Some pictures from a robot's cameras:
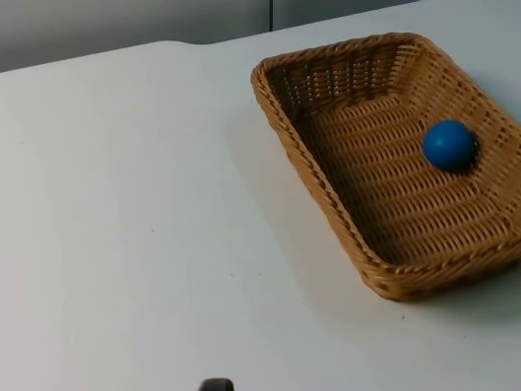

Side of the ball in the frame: right.
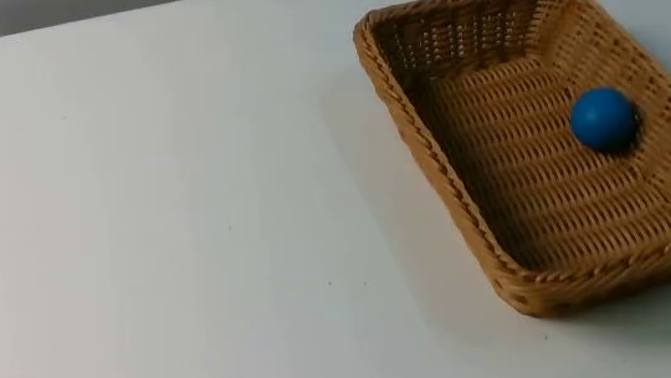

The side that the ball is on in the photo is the right.
